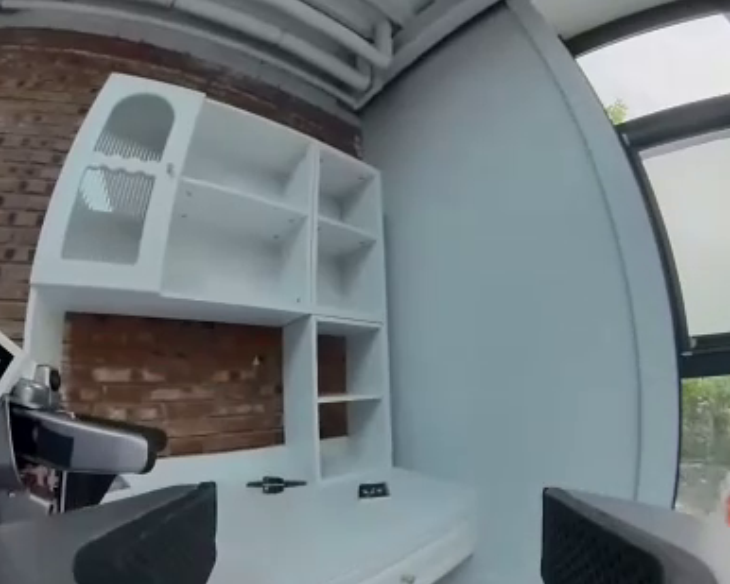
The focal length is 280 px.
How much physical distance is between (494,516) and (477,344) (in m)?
0.551

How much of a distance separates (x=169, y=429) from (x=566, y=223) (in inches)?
53.44

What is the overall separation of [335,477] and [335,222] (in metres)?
0.819

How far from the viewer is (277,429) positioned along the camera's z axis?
0.958 m

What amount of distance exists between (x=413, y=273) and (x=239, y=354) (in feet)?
2.348

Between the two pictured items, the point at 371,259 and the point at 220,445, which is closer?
the point at 220,445

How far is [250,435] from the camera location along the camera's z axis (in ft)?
2.926

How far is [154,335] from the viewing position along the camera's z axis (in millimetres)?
797

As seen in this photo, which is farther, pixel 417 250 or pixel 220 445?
pixel 417 250

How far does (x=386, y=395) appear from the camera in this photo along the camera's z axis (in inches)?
36.22

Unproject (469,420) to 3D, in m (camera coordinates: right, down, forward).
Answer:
(0.333, 0.395, 0.797)

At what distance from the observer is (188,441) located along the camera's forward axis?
75.8cm

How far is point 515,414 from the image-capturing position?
0.703 metres

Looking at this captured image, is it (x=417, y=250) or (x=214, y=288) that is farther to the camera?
(x=417, y=250)

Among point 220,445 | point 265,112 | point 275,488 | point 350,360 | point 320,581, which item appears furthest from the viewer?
point 265,112

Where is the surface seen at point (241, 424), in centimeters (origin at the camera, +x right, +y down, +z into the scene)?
(-44.3, 44.8, 88.4)

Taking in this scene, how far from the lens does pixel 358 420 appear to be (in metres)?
0.985

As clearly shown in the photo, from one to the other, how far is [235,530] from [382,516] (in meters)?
0.318

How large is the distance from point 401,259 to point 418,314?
255 millimetres

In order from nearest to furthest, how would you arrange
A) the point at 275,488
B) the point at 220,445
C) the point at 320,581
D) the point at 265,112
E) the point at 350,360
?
the point at 320,581
the point at 275,488
the point at 220,445
the point at 350,360
the point at 265,112

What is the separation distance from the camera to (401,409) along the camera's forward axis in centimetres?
99.8

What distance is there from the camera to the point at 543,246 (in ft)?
2.525

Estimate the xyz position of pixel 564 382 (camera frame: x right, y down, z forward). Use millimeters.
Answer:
(534, 220, 634)
